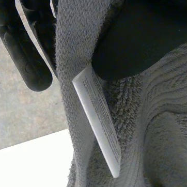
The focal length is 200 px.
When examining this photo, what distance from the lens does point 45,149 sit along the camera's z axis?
2.017 ft

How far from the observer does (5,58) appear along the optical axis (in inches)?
25.88

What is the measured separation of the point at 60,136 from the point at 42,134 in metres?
0.08

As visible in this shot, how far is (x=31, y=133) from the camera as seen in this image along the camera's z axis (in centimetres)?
71.5

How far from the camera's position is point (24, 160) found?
57.5 centimetres

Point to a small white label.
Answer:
[98,117]

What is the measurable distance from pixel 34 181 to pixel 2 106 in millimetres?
317

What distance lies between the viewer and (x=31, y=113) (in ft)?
2.31

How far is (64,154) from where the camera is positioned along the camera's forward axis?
557mm

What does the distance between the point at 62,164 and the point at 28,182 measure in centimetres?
8.7

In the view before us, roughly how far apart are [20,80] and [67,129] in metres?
0.24

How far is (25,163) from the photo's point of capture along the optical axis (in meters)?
0.56

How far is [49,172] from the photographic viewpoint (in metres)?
0.48

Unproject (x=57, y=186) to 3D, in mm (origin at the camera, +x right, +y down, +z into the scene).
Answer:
(-74, 193, 423)

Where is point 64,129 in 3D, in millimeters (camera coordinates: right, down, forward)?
(-106, 132, 741)
